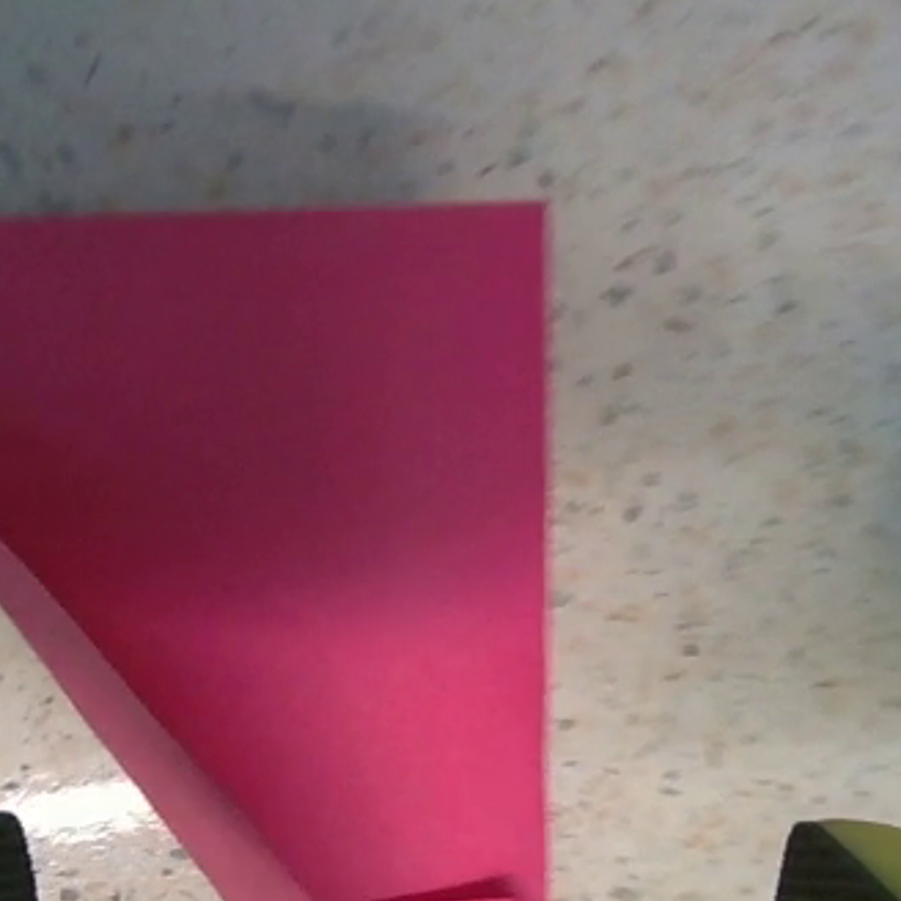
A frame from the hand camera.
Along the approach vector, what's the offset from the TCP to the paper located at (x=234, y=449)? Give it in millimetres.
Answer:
The paper located at (x=234, y=449): 56 millimetres.
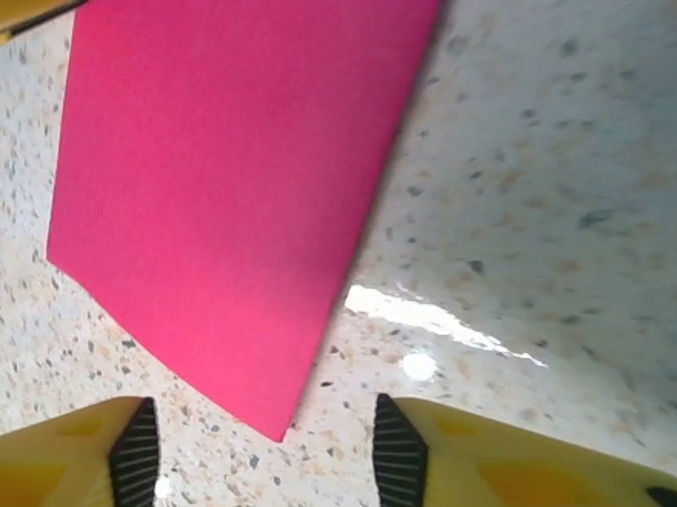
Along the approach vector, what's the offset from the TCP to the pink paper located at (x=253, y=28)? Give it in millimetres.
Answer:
The pink paper located at (x=253, y=28): 61 millimetres.
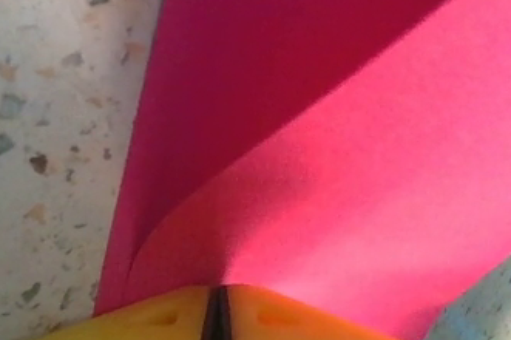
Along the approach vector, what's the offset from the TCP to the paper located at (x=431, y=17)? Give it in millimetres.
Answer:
The paper located at (x=431, y=17): 35 millimetres.
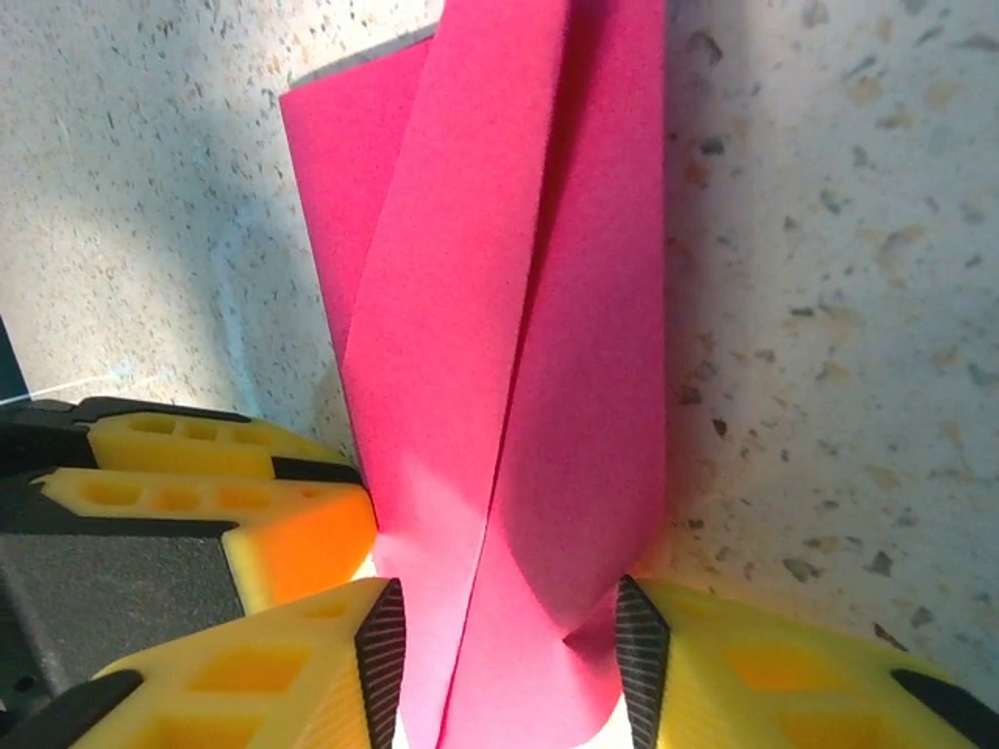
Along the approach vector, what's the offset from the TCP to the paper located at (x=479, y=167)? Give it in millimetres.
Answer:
The paper located at (x=479, y=167): 26 millimetres.
